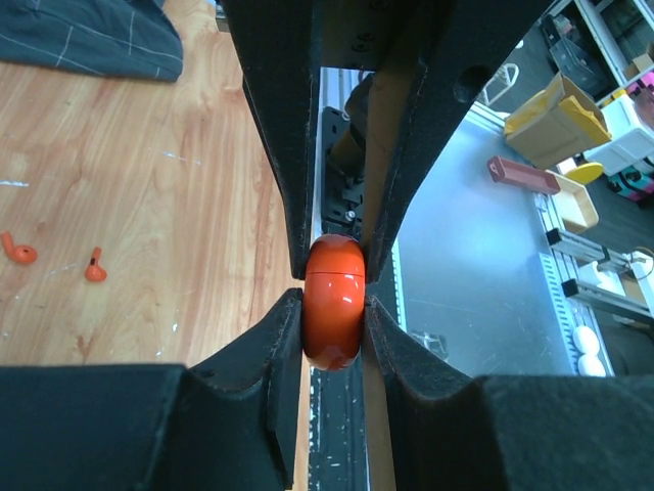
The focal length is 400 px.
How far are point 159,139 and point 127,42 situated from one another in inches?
4.56

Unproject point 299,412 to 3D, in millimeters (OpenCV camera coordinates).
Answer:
(-32, 157, 382)

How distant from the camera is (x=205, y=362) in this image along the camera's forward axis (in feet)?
0.260

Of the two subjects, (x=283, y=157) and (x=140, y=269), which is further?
(x=140, y=269)

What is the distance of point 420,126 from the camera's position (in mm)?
102

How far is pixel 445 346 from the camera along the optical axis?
513 mm

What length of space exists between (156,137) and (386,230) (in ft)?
1.273

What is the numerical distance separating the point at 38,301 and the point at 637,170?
3.945 metres

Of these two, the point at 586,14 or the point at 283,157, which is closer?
the point at 283,157

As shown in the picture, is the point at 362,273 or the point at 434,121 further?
the point at 362,273

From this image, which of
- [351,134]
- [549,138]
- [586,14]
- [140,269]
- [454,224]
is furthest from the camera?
[586,14]

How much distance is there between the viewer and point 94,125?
40.2 centimetres

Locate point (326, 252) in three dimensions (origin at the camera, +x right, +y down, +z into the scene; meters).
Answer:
(-0.002, 0.001, 0.132)

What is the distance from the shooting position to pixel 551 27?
408.0 centimetres

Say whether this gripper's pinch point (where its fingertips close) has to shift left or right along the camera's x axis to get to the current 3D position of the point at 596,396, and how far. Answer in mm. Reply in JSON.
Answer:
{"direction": "right", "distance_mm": 23}

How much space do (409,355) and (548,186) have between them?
0.886 metres

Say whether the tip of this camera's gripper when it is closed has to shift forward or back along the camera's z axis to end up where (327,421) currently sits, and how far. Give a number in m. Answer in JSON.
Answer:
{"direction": "forward", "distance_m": 0.243}

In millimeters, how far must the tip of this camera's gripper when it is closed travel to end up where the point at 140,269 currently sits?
278

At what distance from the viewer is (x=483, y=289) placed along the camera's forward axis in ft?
1.988

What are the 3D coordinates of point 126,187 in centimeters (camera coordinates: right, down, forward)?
(-20.4, -6.0, 39.1)

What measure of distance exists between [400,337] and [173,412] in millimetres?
68

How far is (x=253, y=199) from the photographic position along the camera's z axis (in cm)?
46.3

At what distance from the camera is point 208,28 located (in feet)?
1.811

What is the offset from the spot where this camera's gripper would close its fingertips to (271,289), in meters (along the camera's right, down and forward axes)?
(-0.065, 0.025, 0.275)

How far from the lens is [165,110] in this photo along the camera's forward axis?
0.454 metres

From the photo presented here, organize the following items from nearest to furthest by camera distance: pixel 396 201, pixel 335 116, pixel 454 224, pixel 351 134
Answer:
pixel 396 201 < pixel 351 134 < pixel 335 116 < pixel 454 224

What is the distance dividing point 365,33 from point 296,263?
0.248 feet
